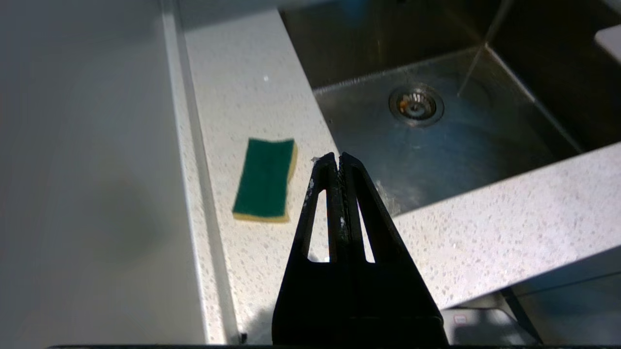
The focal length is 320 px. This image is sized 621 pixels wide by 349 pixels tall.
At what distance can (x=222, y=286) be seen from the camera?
11.42 inches

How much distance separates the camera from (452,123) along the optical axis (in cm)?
67.1

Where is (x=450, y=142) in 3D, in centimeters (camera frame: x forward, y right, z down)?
(64.9, 28.8, -7.5)

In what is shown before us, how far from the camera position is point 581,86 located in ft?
1.866

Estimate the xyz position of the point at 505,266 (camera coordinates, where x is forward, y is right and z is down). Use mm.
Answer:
(308, 191, 86)

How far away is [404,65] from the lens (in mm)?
717

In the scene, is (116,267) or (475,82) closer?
(116,267)

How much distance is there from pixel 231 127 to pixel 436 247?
27.7 cm

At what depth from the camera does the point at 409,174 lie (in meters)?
0.628

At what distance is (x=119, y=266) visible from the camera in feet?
0.547

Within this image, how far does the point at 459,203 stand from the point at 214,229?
0.853 ft

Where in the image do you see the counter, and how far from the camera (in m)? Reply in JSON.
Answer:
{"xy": [484, 228], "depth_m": 0.326}

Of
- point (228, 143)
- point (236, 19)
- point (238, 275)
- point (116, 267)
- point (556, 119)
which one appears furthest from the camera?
point (556, 119)

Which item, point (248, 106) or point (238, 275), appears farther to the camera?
point (248, 106)

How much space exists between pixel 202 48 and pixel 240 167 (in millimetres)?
221

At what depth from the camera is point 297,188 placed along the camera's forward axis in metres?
0.358

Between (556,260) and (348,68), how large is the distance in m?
0.498

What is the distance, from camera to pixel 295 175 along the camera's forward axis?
1.200 feet
